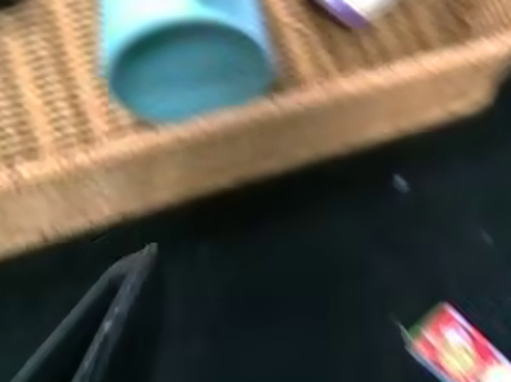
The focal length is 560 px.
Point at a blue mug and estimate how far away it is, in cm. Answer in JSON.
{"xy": [184, 55], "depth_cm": 25.8}
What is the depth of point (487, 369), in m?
0.278
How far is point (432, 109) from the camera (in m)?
0.313
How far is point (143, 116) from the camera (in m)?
0.271
